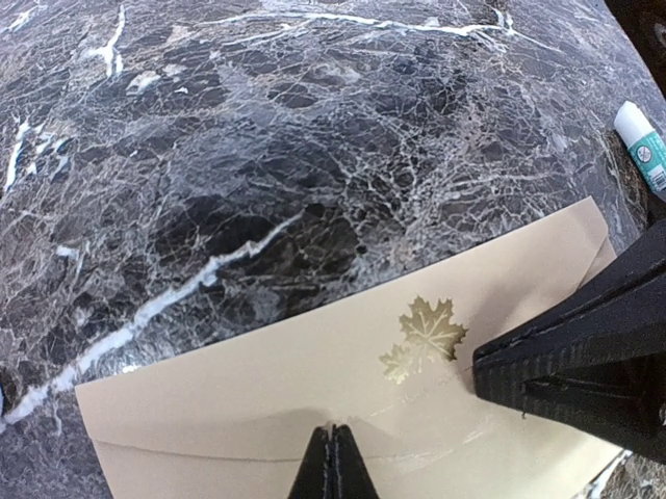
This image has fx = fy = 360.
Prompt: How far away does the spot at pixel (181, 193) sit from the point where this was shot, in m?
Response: 0.119 m.

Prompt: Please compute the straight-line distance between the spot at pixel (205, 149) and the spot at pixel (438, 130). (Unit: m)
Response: Roughly 0.094 m in a straight line.

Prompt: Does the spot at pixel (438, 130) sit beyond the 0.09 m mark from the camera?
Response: yes

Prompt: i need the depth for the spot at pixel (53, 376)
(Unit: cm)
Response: The camera is 9.3 cm from the spot at pixel (53, 376).

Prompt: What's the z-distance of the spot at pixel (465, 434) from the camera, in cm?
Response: The depth is 10.0 cm.

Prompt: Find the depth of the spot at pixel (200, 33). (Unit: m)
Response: Depth: 0.147 m.

